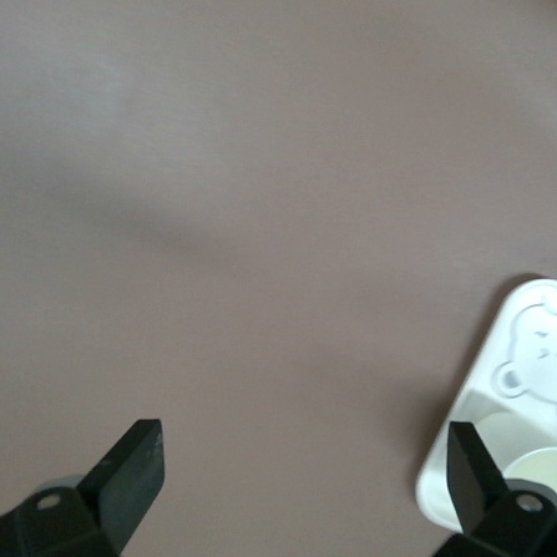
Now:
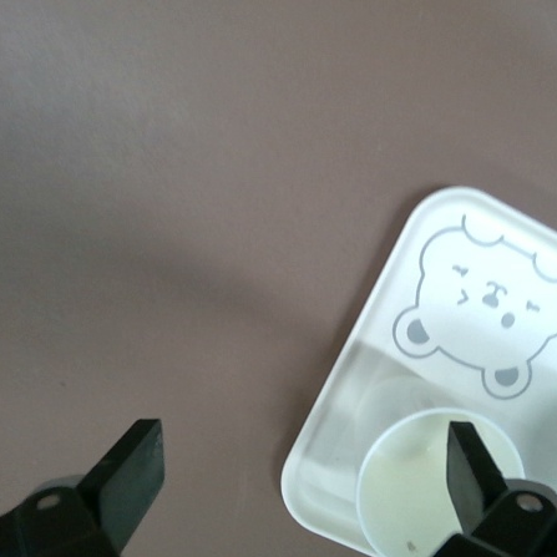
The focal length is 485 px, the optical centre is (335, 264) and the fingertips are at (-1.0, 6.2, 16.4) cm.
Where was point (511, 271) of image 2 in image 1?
out of view
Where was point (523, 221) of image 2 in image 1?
out of view
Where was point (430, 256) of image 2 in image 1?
[518, 325]
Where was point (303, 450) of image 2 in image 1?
[432, 468]
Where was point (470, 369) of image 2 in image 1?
[549, 404]
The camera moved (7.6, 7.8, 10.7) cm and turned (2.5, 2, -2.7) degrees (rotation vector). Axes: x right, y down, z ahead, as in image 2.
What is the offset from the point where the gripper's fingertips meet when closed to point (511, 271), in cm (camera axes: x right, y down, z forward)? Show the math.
Match in image 1: out of view, so can't triangulate
Depth ≈ 28.9 cm
Right of the camera = (x − centre x) × depth / focal length = (511 − 335) × 28.9 / 485 = 10.5 cm
Down from the camera = (y − centre y) × depth / focal length = (271 − 264) × 28.9 / 485 = 0.4 cm
Offset = (right, down, depth) − fingertips = (10.5, 0.4, 28.9) − (-1.0, 6.2, 16.4) = (11.5, -5.8, 12.5) cm
Is that point where the fingertips would close? no
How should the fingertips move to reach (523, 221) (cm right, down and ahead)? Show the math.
Match in image 1: out of view, so can't triangulate
Depth ≈ 28.2 cm
Right of the camera = (x − centre x) × depth / focal length = (523 − 335) × 28.2 / 485 = 10.9 cm
Down from the camera = (y − centre y) × depth / focal length = (221 − 264) × 28.2 / 485 = -2.5 cm
Offset = (right, down, depth) − fingertips = (10.9, -2.5, 28.2) − (-1.0, 6.2, 16.4) = (11.9, -8.7, 11.8) cm
Is that point where the fingertips would close? no
